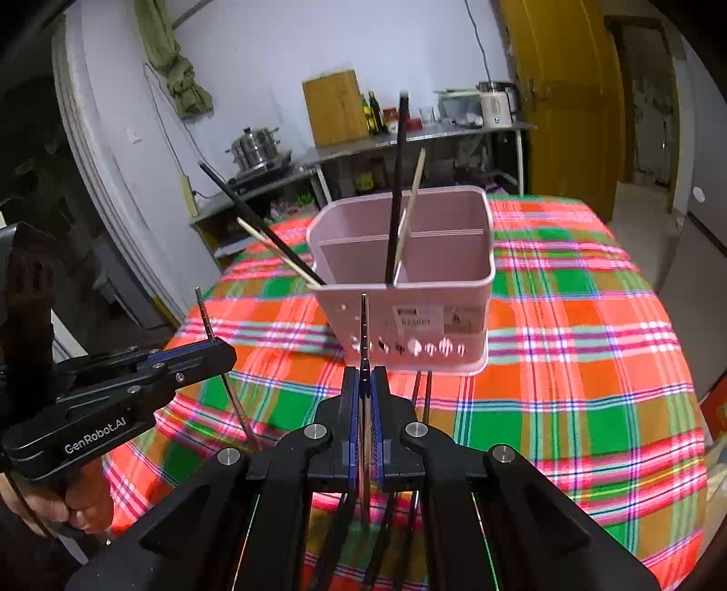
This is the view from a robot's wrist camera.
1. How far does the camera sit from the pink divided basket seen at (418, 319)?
8.4 inches.
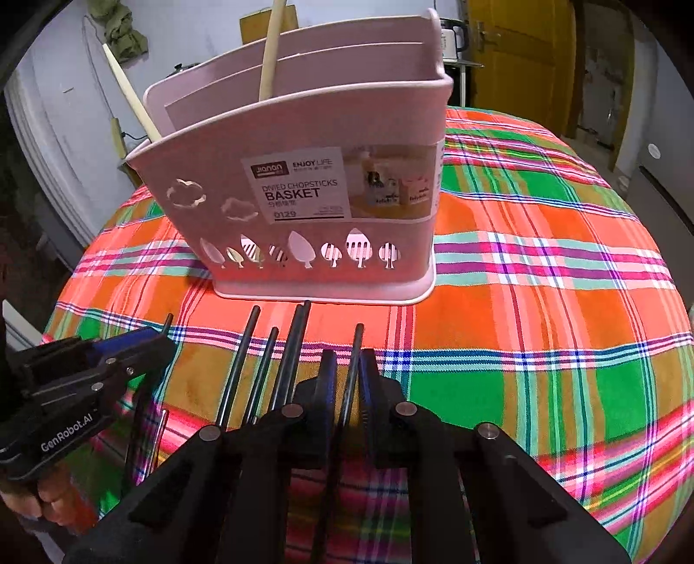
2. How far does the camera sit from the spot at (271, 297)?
6.2 inches.
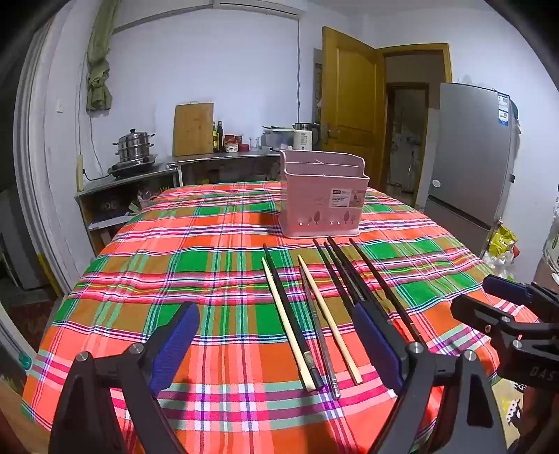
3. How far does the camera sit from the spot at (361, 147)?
72.0 inches.
